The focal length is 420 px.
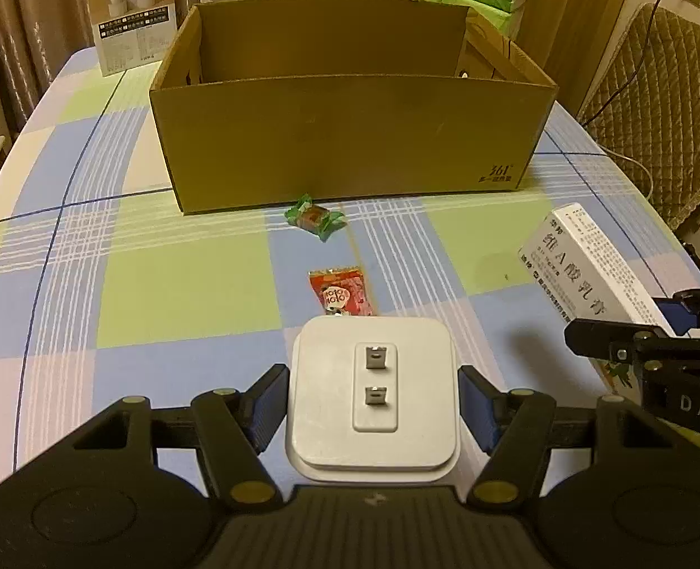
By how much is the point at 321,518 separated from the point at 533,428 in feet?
0.162

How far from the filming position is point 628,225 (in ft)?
1.315

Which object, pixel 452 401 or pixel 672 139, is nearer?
pixel 452 401

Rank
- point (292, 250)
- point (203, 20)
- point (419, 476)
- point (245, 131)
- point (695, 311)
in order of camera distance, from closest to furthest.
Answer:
point (419, 476) < point (695, 311) < point (245, 131) < point (292, 250) < point (203, 20)

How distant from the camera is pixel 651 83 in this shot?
27.07 inches

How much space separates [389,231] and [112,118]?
1.292ft

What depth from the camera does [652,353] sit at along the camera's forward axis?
5.14 inches

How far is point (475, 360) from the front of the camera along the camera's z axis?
295mm

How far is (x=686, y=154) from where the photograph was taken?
0.647 meters

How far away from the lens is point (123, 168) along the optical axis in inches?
15.60

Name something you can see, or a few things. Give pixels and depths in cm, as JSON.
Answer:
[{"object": "red snack packet", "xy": [340, 294], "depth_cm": 32.0}, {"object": "green wrapped candy", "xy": [314, 215], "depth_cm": 35.5}, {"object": "checked tablecloth", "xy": [174, 280], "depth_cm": 32.0}, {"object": "square plug adapter", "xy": [373, 392], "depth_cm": 13.3}, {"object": "open cardboard box", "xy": [352, 152], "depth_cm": 33.7}, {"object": "padded chair", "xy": [681, 112], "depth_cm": 63.2}]

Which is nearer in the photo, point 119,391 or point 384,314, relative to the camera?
point 119,391

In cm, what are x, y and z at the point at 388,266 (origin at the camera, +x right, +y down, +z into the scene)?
(3.2, -1.5, 34.3)

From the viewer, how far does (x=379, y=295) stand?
1.066ft

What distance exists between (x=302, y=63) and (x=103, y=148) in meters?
0.265

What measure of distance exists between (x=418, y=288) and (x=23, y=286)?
0.361 m

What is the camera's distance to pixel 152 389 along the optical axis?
264mm

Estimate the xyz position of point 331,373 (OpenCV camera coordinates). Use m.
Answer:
(-0.007, 0.030, 0.139)
